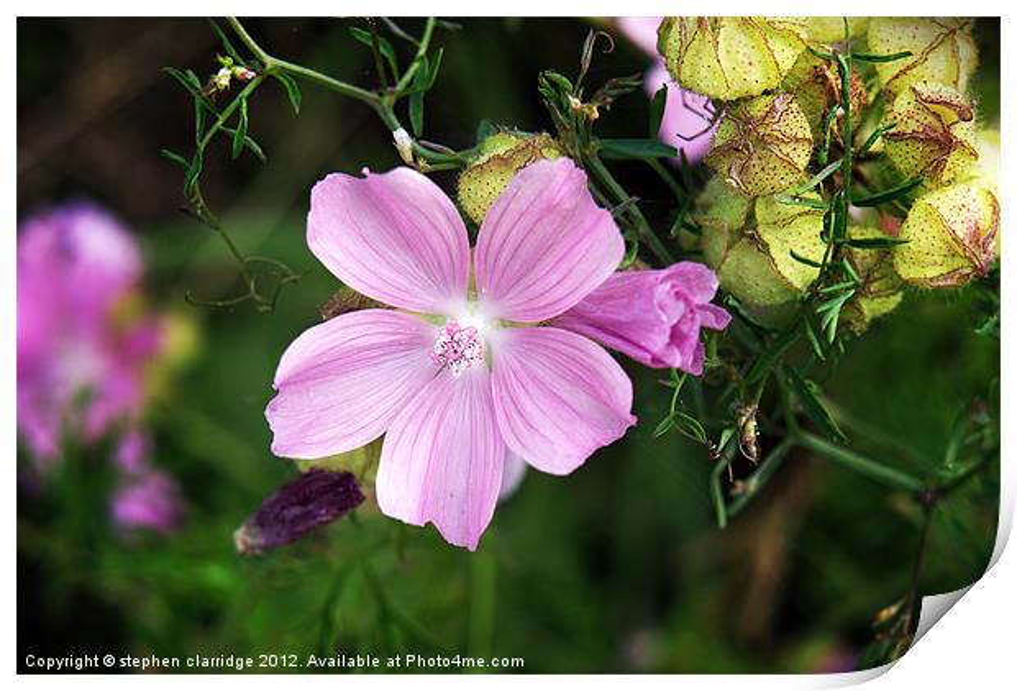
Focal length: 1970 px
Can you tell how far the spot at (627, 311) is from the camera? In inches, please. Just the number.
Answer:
10.1
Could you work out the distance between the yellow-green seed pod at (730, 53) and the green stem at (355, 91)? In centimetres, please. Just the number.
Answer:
5.4
